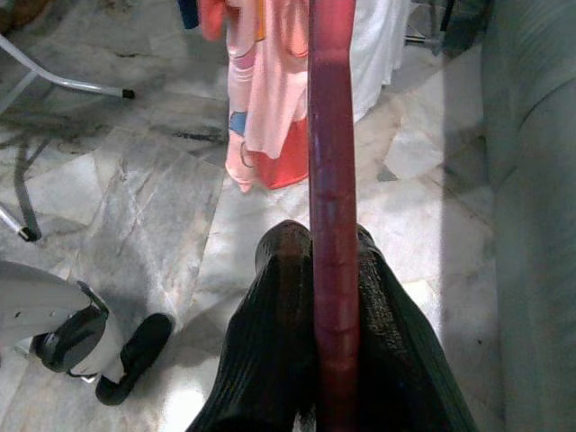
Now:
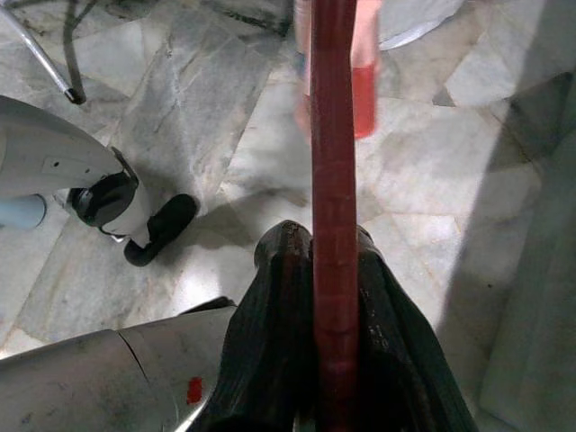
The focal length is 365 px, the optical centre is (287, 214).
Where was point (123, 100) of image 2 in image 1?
[81, 229]
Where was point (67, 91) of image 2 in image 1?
[21, 230]
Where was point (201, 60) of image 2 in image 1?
[156, 179]
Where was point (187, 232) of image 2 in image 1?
[164, 354]
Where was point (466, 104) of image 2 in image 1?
[407, 176]
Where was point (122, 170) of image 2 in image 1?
[90, 304]
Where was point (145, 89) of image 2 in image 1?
[103, 215]
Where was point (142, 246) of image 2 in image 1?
[116, 381]
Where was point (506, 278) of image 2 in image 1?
[492, 330]
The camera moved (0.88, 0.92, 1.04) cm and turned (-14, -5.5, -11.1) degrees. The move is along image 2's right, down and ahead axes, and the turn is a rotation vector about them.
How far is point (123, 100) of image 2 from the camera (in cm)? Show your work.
Same point in image 1: (81, 229)
Lens distortion: small
Without the rotation = (81, 229) rotated by (14, 5.5, 11.1) degrees = (129, 104)
Disparity in x = 129 - 123 = 6 px, too small to triangulate
Estimated depth ≈ 87.7 cm
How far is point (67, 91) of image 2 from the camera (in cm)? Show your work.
Same point in image 1: (21, 230)
Lens distortion: small
Without the rotation = (21, 230) rotated by (14, 5.5, 11.1) degrees = (73, 95)
Disparity in x = 73 - 67 = 6 px, too small to triangulate
Estimated depth ≈ 85.9 cm
